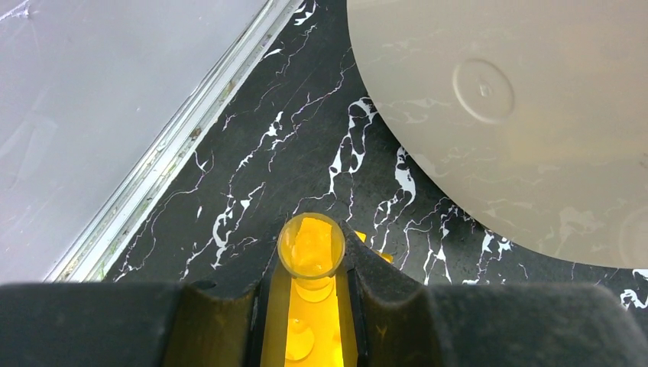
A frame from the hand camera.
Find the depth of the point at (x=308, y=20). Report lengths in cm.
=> 33.7
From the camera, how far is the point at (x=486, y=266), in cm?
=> 27.6
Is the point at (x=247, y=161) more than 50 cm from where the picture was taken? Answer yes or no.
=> No
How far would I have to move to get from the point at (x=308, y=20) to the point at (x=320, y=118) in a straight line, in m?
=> 0.111
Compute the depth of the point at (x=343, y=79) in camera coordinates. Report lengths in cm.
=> 31.9
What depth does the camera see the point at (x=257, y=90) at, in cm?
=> 31.4
